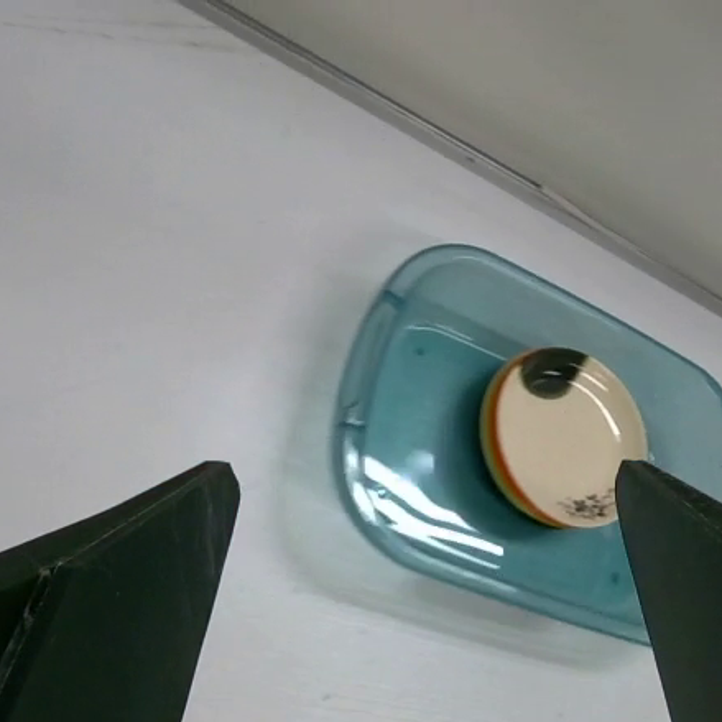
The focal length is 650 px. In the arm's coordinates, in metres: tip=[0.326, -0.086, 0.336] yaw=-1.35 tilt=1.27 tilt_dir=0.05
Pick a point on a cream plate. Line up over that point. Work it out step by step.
Cream plate: pixel (563, 423)
Spot straight below the gripper: (210, 578)
Error right in the image ≈ 0.269 m
Error up in the image ≈ 0.134 m
Image right, in the arm's axes = (cos(yaw), sin(yaw)) = (cos(-1.35), sin(-1.35)) = (0.219, -0.976)
Image up, in the arm's axes = (-sin(yaw), cos(yaw)) = (0.976, 0.219)
Move = error right × image right + error up × image up = 0.269 × (0.219, -0.976) + 0.134 × (0.976, 0.219) = (0.190, -0.233) m
Goal = tip + move = (0.326, -0.086) + (0.190, -0.233) = (0.516, -0.319) m
Distance to move = √(0.190² + (-0.233)²) = 0.301 m
Lined up before moving (within 0.02 m)? 0.301 ≥ 0.02, so no
